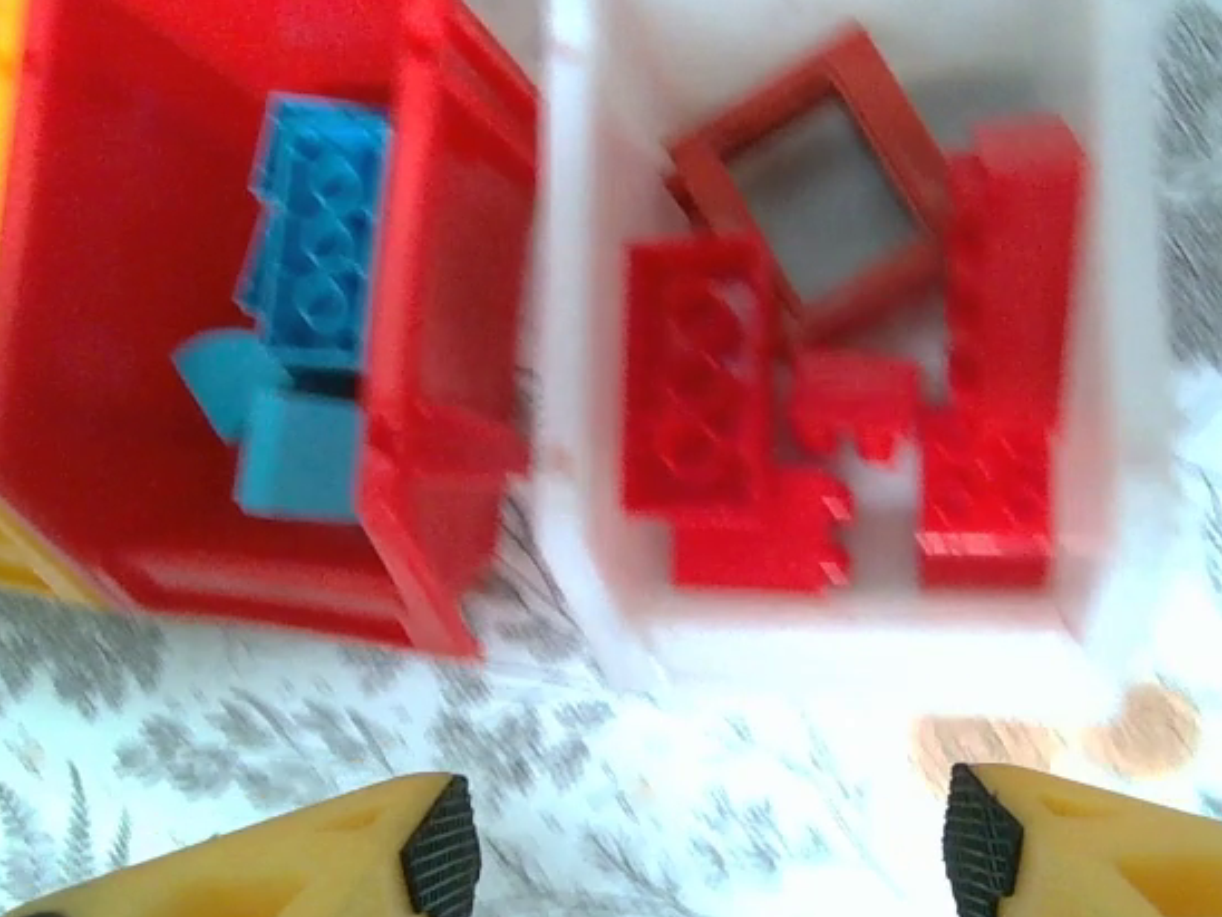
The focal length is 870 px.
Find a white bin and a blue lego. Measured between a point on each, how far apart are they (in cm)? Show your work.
White bin: pixel (661, 30), depth ≈ 21.4 cm
Blue lego: pixel (299, 438), depth ≈ 22.8 cm
Difference across the image ≈ 13.9 cm
Depth difference = 22.8 - 21.4 = 1.4 cm
Distance = √(difference across the image² + depth difference²) = √(13.9² + 1.4²) = 14.0 cm
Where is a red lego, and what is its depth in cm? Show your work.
Position in the image: (701, 293)
Opposite edges: (694, 523), (702, 235)
Apparent size = √((702 - 694)² + (523 - 235)²) = 288 px
True size ≈ 6.5 cm
Distance from the camera = focal length · true size / apparent size = 870 · 6.5 / 288 = 19.6 cm
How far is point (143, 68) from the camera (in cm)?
24.0
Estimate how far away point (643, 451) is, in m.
0.198
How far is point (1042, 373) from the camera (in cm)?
18.4
